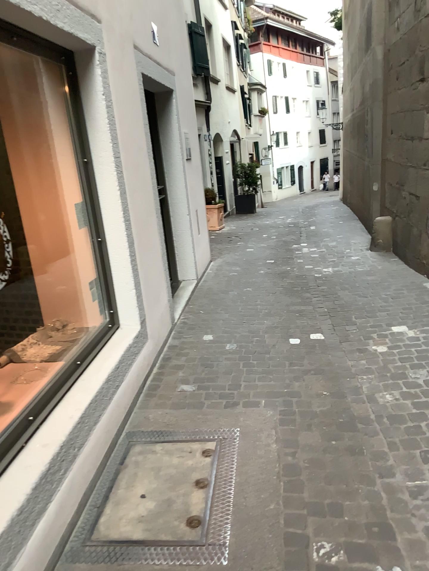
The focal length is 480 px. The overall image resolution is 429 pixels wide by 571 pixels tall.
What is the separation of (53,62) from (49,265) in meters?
1.20

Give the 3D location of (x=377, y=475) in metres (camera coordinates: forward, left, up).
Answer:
(2.15, -0.73, -0.87)

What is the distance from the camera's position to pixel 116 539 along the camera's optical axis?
6.20 ft

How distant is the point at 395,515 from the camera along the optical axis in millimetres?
1919

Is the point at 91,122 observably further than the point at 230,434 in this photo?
Yes

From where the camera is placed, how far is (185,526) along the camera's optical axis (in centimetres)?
192

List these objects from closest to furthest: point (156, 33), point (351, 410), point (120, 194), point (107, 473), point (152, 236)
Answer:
point (107, 473), point (351, 410), point (120, 194), point (152, 236), point (156, 33)

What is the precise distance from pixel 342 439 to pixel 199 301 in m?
2.70

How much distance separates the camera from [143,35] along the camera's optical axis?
12.8 ft

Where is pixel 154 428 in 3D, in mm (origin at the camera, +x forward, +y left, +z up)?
(2641, 340, -804)

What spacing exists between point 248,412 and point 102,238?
4.52 feet

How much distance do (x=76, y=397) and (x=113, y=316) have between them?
93 centimetres

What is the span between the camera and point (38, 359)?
263 cm

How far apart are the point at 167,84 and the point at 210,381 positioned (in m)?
2.93

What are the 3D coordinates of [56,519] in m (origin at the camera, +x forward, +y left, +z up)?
(1.84, 0.62, -0.91)

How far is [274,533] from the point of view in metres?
1.86

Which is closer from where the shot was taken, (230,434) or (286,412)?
(230,434)

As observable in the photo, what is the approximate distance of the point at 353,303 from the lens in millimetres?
4414

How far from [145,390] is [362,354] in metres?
1.52

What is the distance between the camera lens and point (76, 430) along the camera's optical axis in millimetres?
2117

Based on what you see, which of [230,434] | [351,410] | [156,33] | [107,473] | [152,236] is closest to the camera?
[107,473]

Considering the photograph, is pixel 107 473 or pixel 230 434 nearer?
pixel 107 473

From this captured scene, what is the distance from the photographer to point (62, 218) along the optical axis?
2938 mm
